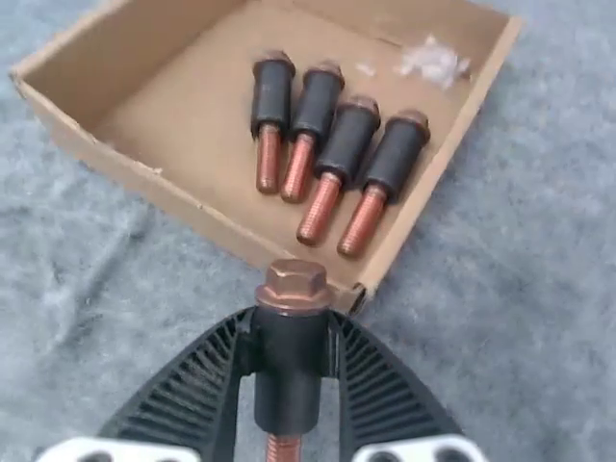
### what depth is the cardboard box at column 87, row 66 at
18.0 cm

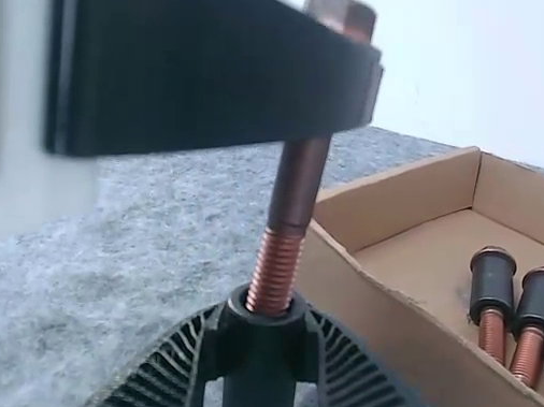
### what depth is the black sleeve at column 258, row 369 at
11.2 cm

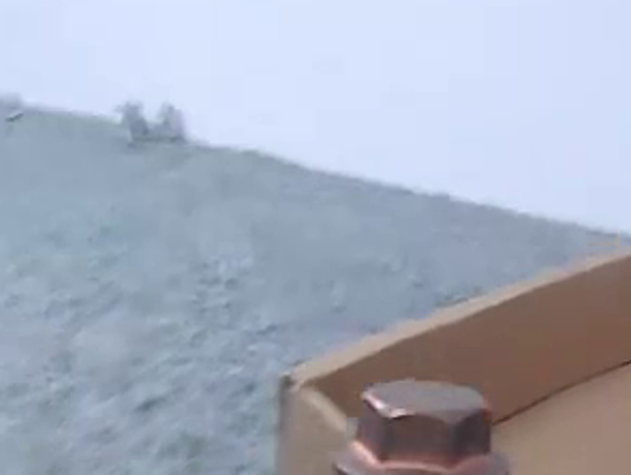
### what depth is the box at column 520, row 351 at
26.9 cm

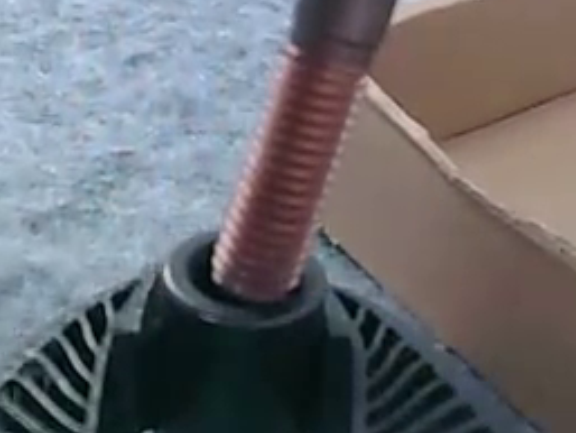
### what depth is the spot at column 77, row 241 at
21.2 cm

